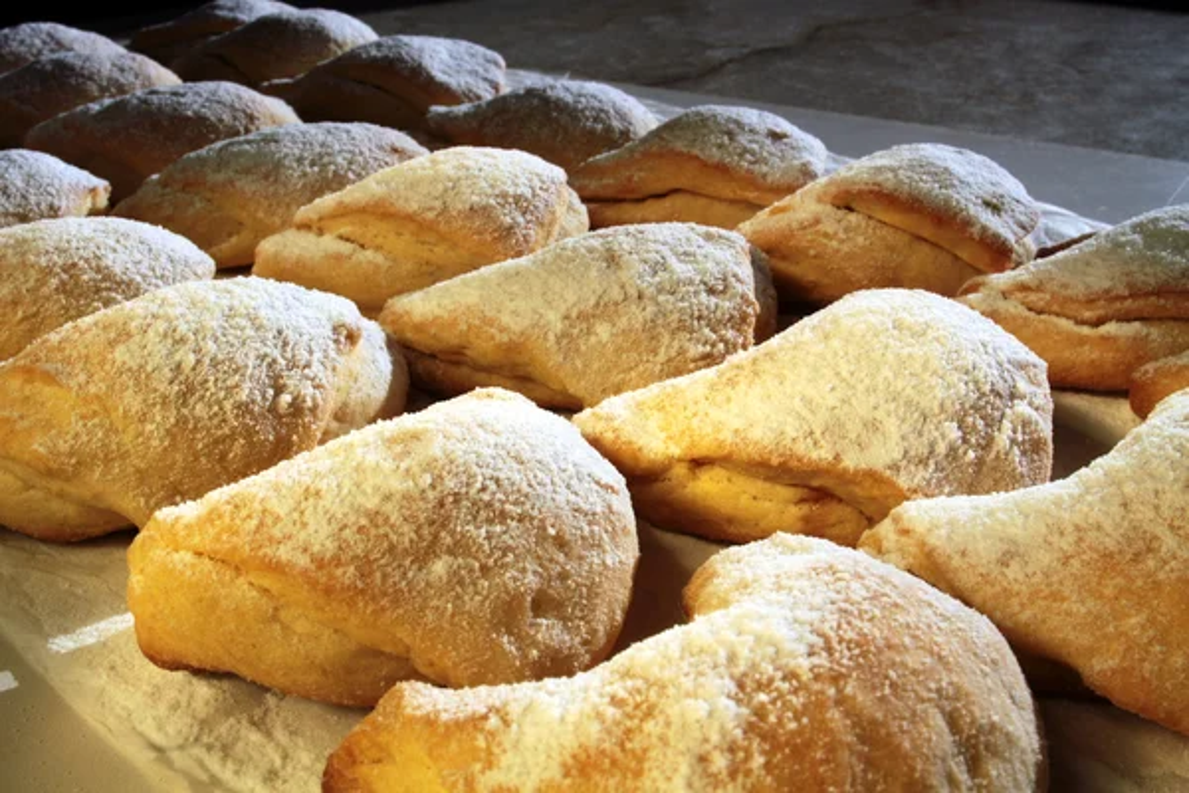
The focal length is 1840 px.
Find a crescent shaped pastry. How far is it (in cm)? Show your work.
Location: (399, 558)
Opposite edges: (129, 601), (633, 522)
Size in pixels = sqrt((633 - 129)^2 + (601 - 522)^2) = 510 px
Actual size: about 8.5 cm
Distance from the camera = focal length * actual size / size in pixels = 1840 * 8.5 / 510 = 30.7 cm
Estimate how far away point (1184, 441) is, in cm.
31.7
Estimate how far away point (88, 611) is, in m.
0.333
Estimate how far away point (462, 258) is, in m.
0.421
